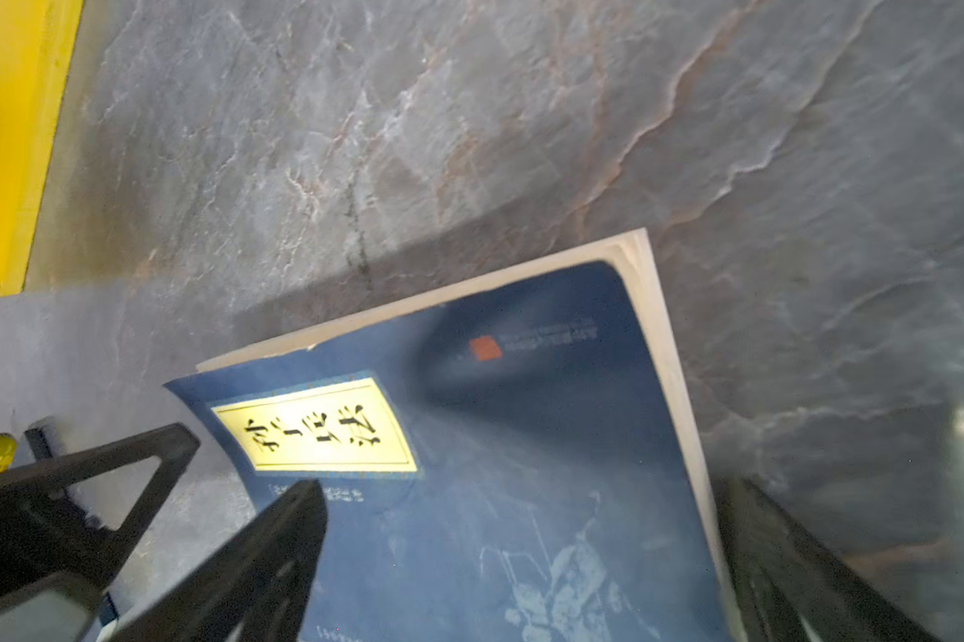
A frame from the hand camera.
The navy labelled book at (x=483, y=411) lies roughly 2.1 cm from the fingertips.
